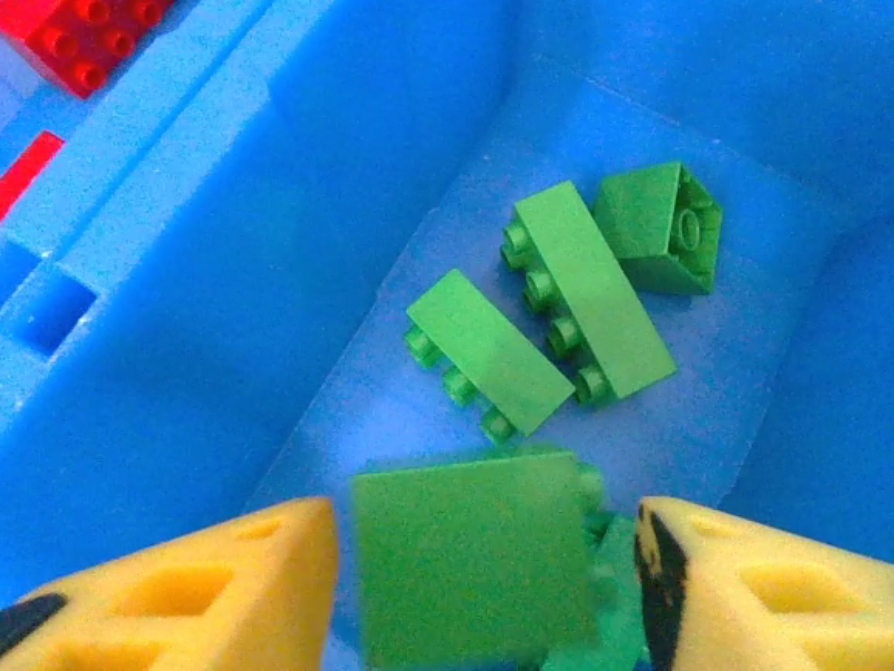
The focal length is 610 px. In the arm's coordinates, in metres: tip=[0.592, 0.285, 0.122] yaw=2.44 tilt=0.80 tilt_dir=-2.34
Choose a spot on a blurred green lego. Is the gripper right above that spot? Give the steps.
Blurred green lego: at (470, 569)
Where the gripper would land: (485, 531)
Error right in the picture ≈ -0.003 m
Error up in the picture ≈ -0.005 m
Picture right, in the arm's axes = (cos(yaw), sin(yaw)) = (cos(2.44), sin(2.44)) = (-0.764, 0.645)
Picture up, in the arm's axes = (-sin(yaw), cos(yaw)) = (-0.645, -0.764)
Move = error right × picture right + error up × picture up = -0.003 × (-0.764, 0.645) + (-0.005) × (-0.645, -0.764) = (0.006, 0.002) m
Target = tip + move = (0.592, 0.285) + (0.006, 0.002) = (0.598, 0.287) m
Length of the move = √(0.006² + 0.002²) = 0.006 m
Lined up (within 0.02 m)? 0.006 < 0.02, so yes
